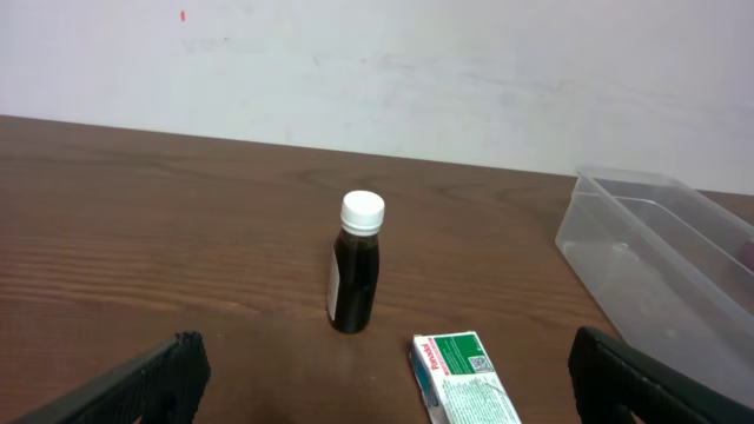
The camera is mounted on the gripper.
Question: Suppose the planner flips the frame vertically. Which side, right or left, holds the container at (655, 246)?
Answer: right

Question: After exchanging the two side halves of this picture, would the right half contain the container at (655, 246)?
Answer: no

